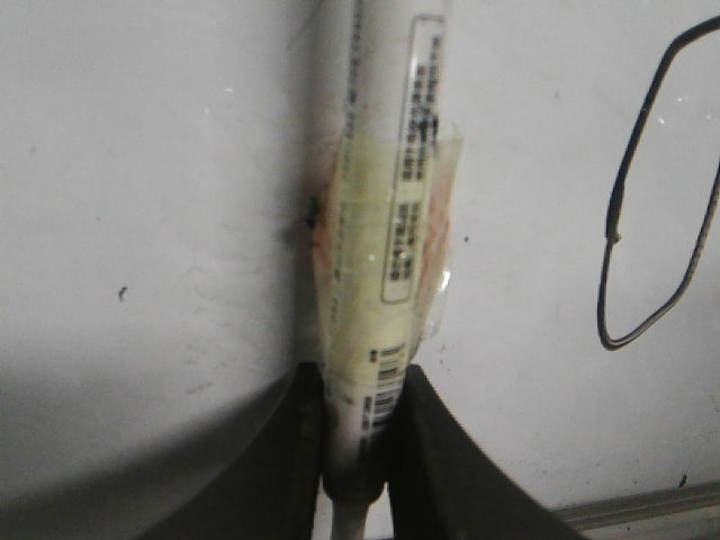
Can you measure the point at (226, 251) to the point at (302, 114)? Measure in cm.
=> approx 3.1 centimeters
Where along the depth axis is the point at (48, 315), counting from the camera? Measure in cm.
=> Its depth is about 10.4 centimeters.
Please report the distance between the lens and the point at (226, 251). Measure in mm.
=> Looks like 110 millimeters.
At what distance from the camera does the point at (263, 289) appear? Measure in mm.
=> Somewhere near 115 millimeters.
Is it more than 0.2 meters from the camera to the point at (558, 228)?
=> No.
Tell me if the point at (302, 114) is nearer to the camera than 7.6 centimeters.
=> No.
